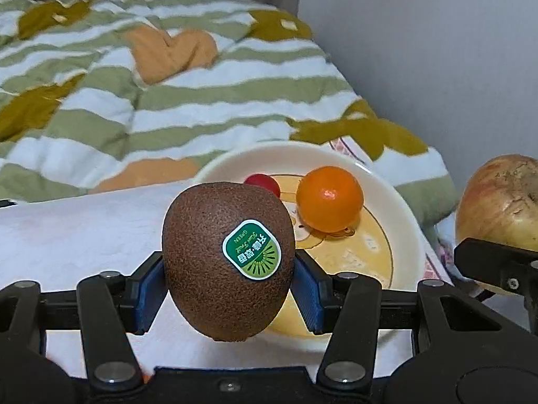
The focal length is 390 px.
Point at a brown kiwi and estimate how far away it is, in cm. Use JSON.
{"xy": [215, 294], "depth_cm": 12.6}
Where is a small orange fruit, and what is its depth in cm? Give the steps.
Pixel: (328, 197)
Opposite edges: (298, 185), (359, 213)
Size in pixels = √((359 − 298)² + (213 − 185)²) = 67 px
True size ≈ 5.7 cm
Depth = focal length × true size ÷ size in pixels = 390 × 5.7 ÷ 67 = 33.2 cm
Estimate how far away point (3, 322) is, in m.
0.08
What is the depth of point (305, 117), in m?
0.76
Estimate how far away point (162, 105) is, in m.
0.77
